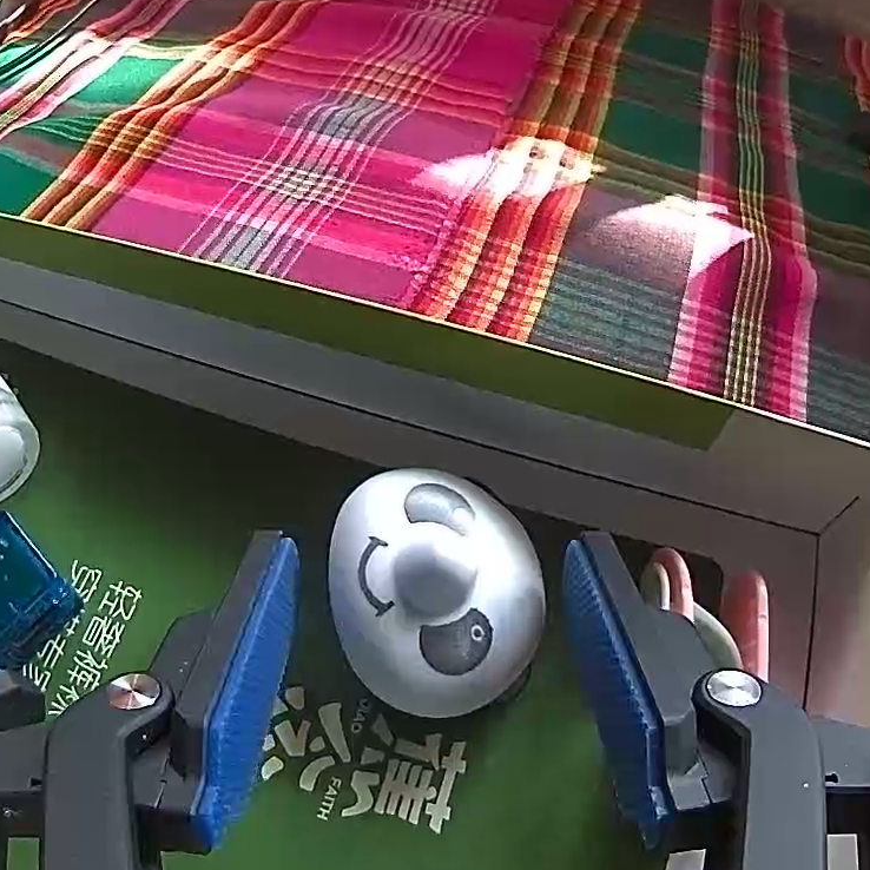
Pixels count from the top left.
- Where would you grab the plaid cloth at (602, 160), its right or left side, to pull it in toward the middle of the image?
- Left
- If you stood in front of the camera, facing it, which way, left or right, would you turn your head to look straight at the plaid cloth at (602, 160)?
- Left
